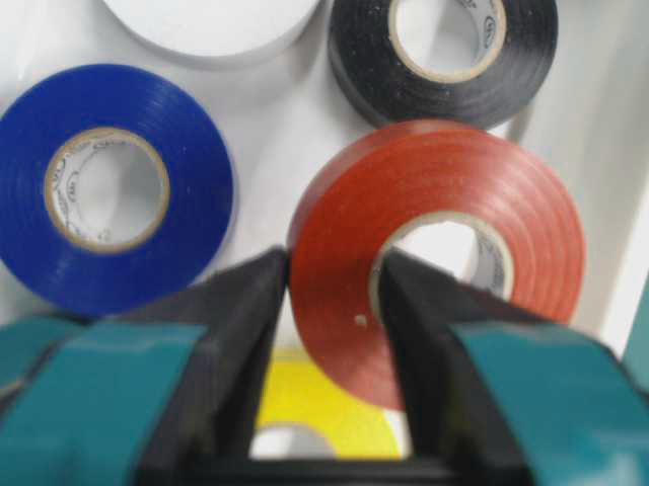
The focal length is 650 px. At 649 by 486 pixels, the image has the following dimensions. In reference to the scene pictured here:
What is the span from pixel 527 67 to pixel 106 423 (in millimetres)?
171

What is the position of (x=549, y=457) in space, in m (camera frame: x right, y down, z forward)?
(0.023, 0.022, 0.063)

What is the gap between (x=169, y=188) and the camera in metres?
0.193

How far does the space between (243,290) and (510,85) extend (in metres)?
0.117

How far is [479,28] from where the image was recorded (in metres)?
0.208

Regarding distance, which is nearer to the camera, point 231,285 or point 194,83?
point 231,285

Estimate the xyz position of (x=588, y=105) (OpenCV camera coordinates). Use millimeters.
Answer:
(91, -44, 214)

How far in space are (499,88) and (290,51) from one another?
0.068 meters

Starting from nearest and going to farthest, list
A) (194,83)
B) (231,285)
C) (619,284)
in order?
(231,285) → (619,284) → (194,83)

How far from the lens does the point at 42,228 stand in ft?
0.631

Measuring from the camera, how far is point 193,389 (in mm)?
83

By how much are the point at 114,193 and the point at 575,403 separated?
0.555ft

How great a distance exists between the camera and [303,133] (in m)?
0.212

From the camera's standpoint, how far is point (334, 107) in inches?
8.36

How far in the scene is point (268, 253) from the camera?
0.522 ft

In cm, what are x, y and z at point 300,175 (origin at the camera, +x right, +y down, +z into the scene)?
(-0.4, -2.1, 21.2)

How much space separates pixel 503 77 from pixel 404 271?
0.307ft

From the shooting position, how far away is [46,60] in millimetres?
206

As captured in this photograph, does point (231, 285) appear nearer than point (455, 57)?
Yes

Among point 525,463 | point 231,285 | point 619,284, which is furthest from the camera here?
point 619,284

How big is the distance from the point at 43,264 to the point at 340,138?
10.1 cm

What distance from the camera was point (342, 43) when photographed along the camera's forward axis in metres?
0.193

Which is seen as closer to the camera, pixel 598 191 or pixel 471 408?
pixel 471 408
